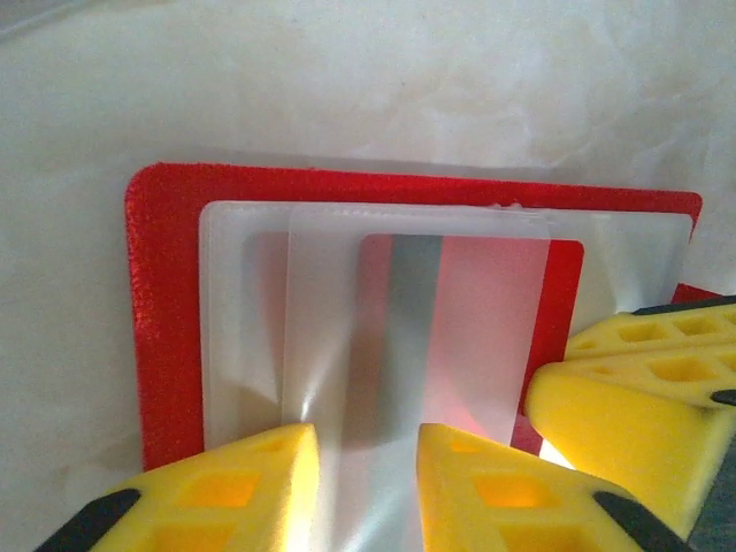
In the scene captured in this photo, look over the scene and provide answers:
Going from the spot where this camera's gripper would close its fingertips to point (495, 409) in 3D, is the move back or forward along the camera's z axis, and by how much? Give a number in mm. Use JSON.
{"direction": "forward", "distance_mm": 20}

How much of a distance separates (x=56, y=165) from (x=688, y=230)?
0.521ft

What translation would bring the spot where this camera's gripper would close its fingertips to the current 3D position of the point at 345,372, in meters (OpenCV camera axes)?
(-0.004, -0.015, -0.001)

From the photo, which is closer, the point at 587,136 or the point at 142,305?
the point at 142,305

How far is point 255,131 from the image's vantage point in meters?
0.078

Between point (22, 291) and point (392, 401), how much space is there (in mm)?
71

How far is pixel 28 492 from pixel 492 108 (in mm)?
116

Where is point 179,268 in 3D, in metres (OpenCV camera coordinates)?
(-0.029, -0.002, 0.074)

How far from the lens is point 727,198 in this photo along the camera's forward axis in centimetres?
15.5

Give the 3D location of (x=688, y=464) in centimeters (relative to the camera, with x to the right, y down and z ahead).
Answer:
(5.9, 3.3, 8.1)

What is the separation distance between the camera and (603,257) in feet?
0.394

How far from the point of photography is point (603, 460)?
0.095 meters

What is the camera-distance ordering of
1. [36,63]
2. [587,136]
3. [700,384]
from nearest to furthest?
[36,63] → [700,384] → [587,136]

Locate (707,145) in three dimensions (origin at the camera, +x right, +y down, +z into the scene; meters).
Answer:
(0.110, -0.042, 0.141)

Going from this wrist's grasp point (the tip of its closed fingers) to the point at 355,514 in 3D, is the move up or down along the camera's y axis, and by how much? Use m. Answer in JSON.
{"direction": "down", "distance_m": 0.020}

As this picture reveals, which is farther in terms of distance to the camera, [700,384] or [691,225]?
[691,225]

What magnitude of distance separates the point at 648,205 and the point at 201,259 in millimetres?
123

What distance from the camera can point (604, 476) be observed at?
9.5 centimetres

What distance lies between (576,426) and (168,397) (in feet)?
0.281

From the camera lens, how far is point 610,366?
0.330 ft

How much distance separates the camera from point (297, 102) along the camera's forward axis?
8.0 cm

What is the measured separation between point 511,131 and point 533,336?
50mm

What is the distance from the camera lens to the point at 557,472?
0.227ft

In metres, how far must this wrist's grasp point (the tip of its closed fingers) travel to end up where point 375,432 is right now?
0.007

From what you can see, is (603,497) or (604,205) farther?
(604,205)

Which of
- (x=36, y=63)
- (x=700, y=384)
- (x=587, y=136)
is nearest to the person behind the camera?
(x=36, y=63)

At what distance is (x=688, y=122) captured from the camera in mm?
133
